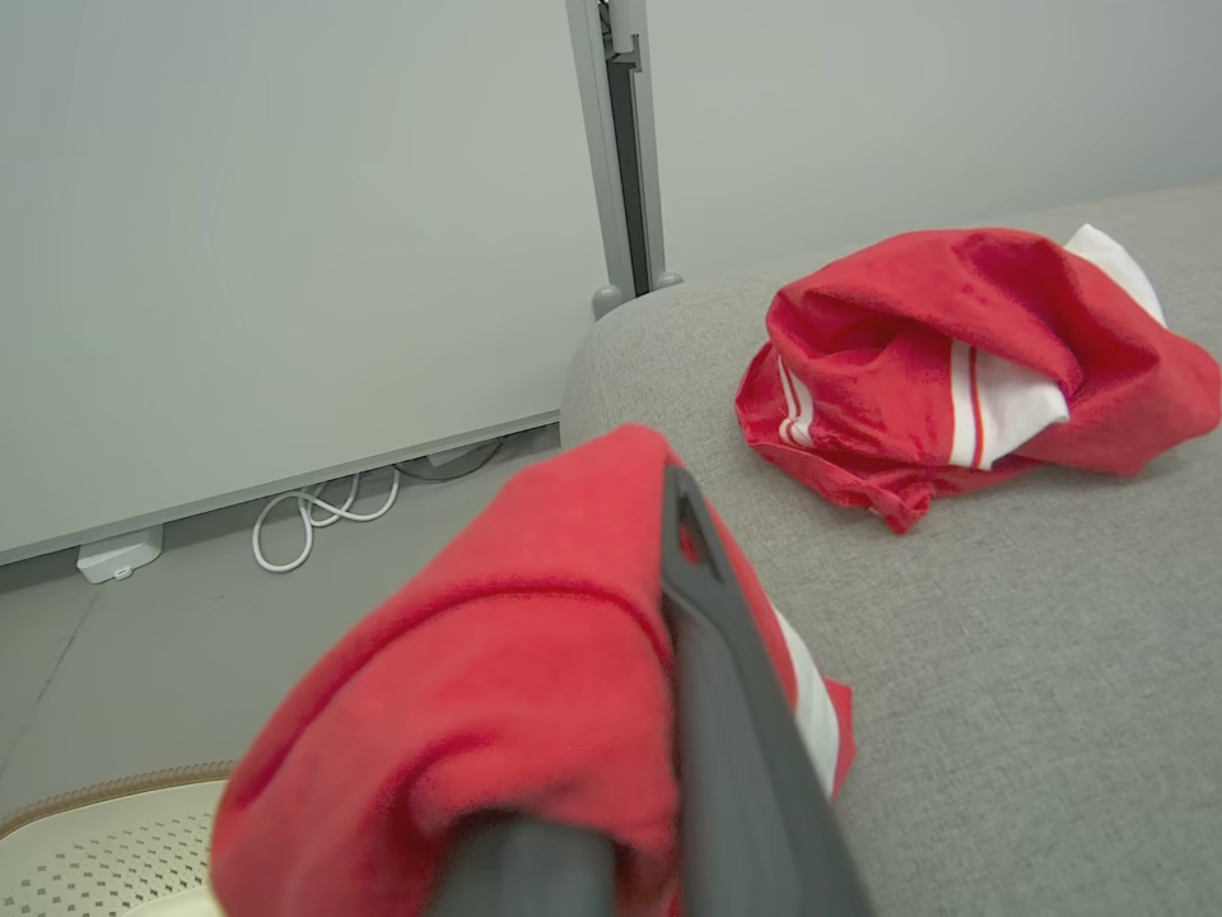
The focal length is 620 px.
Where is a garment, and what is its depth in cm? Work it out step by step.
Pixel: (973, 354)
Edges: (938, 231), (1000, 481)
Size in the image = sqrt((1000 - 938)^2 + (481 - 231)^2) = 258 px
Actual size ≈ 10.9 cm
Depth = focal length * actual size / size in the image = 620 * 10.9 / 258 = 26.2 cm
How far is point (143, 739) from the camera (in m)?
0.617
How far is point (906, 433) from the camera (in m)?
0.252
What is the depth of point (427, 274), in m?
0.699
